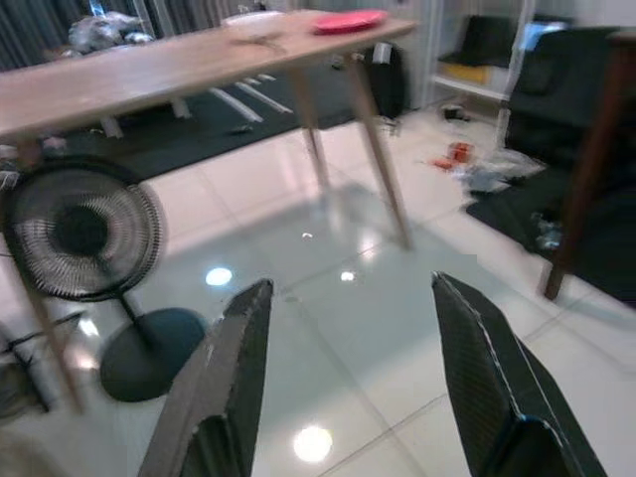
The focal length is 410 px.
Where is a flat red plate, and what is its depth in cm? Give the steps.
Pixel: (348, 20)
Edge pixels: (314, 27), (385, 17)
Size in the image = √((385 − 314)² + (27 − 17)²) = 72 px
Physical size ≈ 16.7 cm
Depth = focal length × physical size ÷ size in the image = 410 × 16.7 ÷ 72 = 95.1 cm
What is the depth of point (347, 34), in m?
0.906
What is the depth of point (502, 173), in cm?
156.7
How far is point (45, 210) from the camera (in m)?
0.793
